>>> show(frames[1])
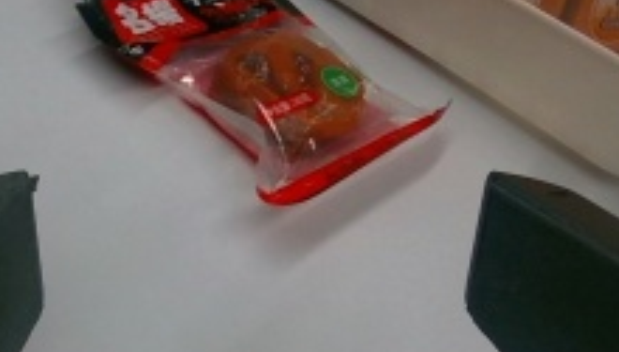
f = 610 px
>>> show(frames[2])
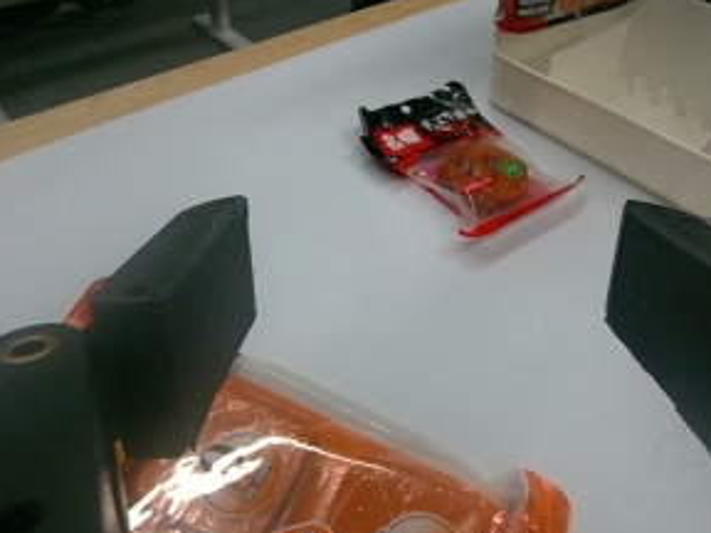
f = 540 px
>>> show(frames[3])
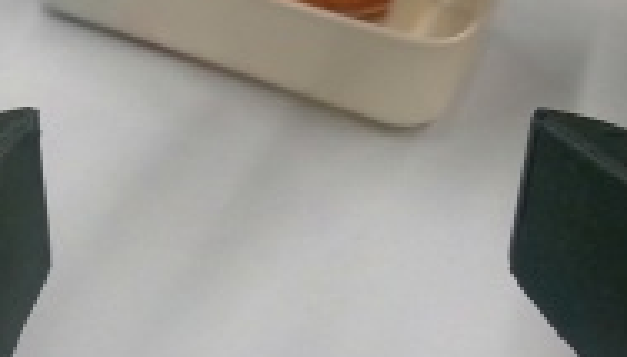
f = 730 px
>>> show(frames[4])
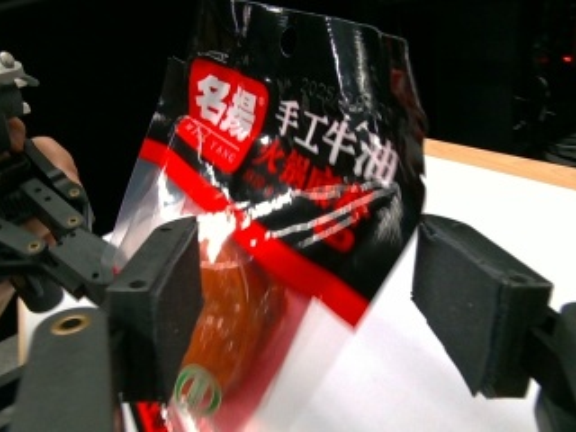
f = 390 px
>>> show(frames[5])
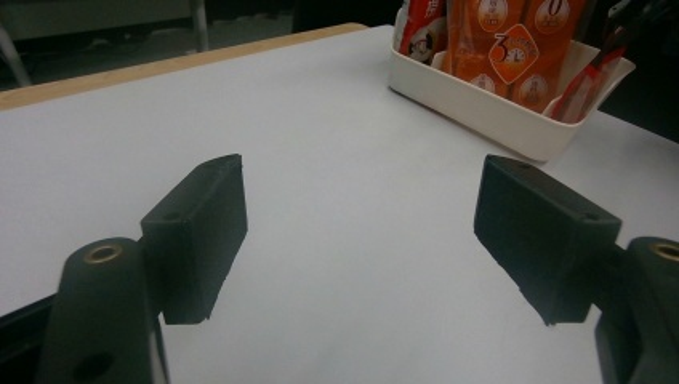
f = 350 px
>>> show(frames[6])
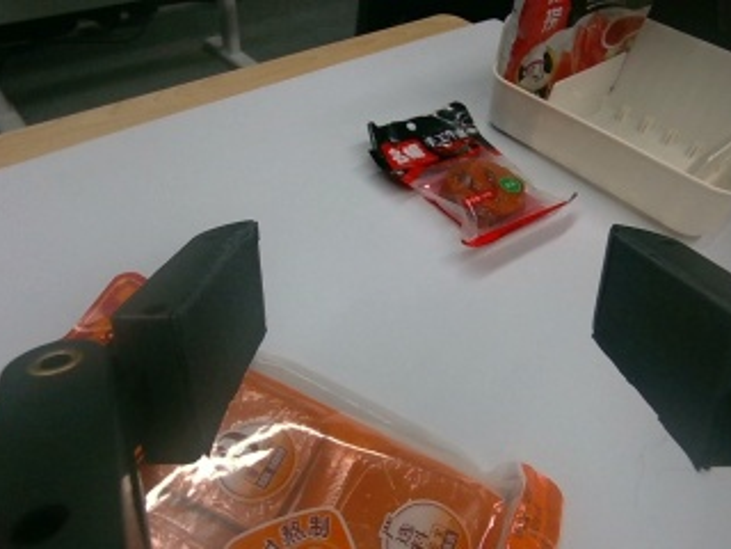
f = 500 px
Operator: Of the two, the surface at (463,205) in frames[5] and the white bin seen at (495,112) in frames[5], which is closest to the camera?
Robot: surface at (463,205) in frames[5]
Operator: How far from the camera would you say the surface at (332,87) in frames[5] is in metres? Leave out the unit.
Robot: 0.430
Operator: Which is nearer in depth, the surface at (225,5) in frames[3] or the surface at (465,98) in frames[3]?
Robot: surface at (225,5) in frames[3]
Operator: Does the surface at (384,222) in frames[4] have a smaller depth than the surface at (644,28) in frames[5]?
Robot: Yes
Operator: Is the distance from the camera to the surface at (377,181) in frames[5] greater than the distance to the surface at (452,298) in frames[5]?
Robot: Yes
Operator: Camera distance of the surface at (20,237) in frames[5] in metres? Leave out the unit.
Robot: 0.213
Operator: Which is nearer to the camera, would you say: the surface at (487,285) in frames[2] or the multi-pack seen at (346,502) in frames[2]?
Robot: multi-pack seen at (346,502) in frames[2]
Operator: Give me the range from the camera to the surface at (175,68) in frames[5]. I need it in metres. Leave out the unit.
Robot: 0.427
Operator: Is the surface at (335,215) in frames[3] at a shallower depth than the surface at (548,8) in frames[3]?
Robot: Yes
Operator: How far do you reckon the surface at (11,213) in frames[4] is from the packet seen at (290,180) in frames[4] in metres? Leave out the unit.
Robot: 0.165
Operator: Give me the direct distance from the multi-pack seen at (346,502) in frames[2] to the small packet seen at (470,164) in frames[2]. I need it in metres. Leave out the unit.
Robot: 0.236
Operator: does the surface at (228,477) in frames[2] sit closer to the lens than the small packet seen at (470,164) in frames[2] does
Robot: Yes
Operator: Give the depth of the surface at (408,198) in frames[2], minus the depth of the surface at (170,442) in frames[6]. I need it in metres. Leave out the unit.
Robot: 0.293
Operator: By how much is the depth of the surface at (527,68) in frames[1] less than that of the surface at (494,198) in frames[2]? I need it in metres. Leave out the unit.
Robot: 0.049
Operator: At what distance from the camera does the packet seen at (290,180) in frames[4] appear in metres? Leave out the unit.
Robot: 0.116
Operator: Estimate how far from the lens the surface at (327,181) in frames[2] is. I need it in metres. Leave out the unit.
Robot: 0.382
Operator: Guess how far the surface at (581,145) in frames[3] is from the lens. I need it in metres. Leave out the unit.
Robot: 0.084
